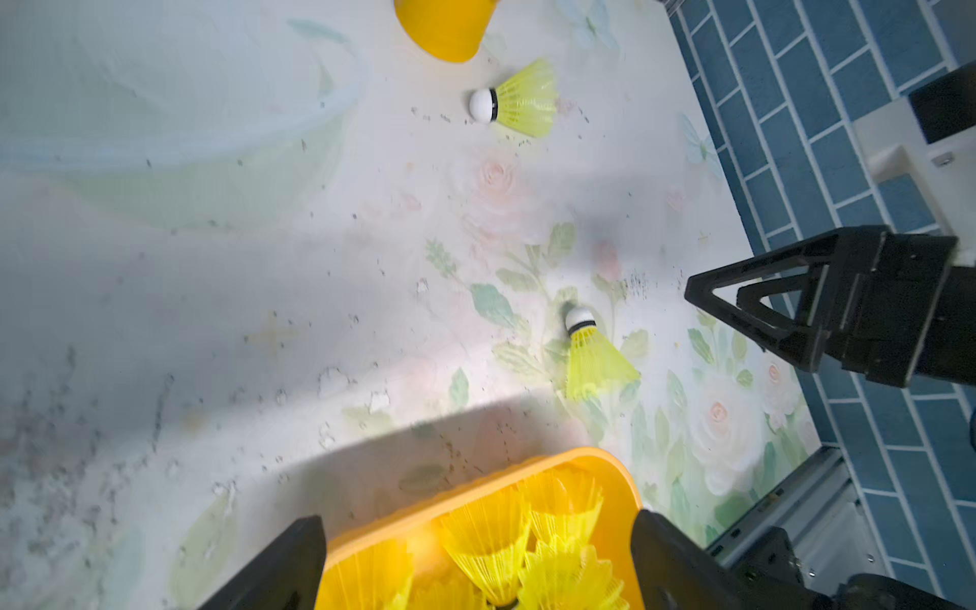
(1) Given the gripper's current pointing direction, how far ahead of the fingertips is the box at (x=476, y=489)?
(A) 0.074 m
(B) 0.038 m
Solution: (A)
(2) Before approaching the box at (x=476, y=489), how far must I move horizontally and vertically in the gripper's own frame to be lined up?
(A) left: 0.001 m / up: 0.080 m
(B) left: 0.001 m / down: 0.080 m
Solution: (B)
